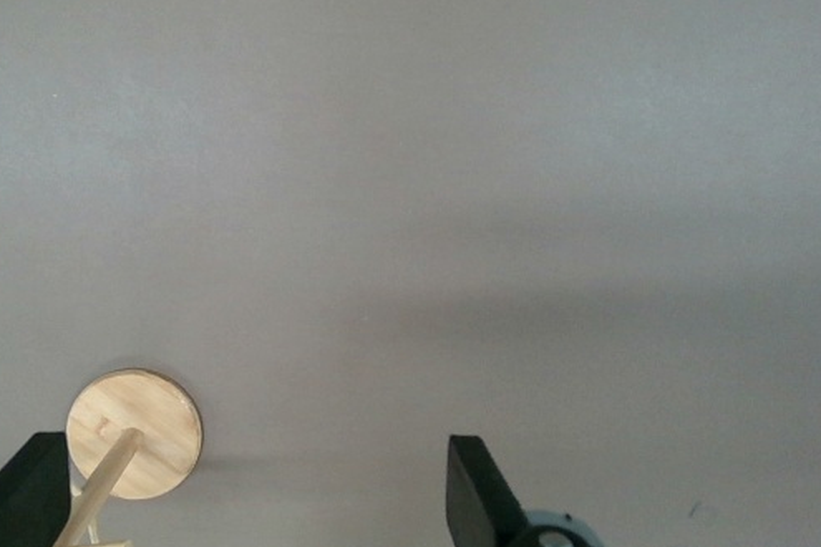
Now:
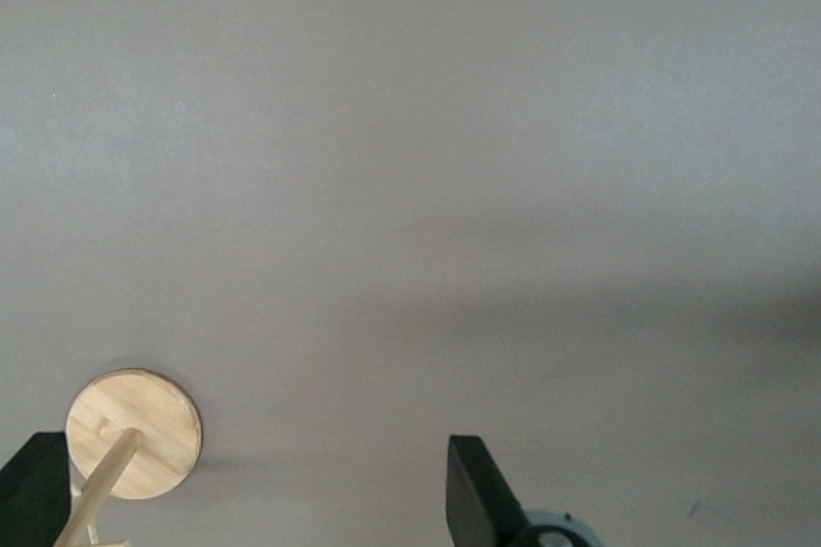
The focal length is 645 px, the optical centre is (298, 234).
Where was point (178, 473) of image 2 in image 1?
[178, 473]
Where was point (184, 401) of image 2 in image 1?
[185, 401]
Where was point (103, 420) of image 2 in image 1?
[104, 420]
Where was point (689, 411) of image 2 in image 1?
[688, 411]
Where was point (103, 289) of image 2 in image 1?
[104, 289]
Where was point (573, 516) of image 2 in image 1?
[572, 516]
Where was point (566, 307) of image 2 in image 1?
[566, 307]
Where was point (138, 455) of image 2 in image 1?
[138, 454]
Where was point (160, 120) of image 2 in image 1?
[160, 120]
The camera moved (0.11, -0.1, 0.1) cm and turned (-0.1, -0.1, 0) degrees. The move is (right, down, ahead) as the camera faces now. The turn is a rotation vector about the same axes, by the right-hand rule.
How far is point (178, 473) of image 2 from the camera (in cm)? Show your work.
In image 1: (178, 473)
Lens distortion: small
Corrected for the turn = (178, 473) rotated by (0.1, 0.1, 0) degrees = (179, 472)
Parallax in x = 179 - 178 = 1 px, too small to triangulate
Depth by eye ≈ 62.9 cm
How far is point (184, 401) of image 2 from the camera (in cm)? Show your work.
In image 1: (185, 401)
Lens distortion: small
Corrected for the turn = (185, 401) rotated by (0.1, 0.1, 0) degrees = (186, 400)
Parallax in x = 186 - 184 = 2 px, too small to triangulate
Depth by eye ≈ 62.2 cm
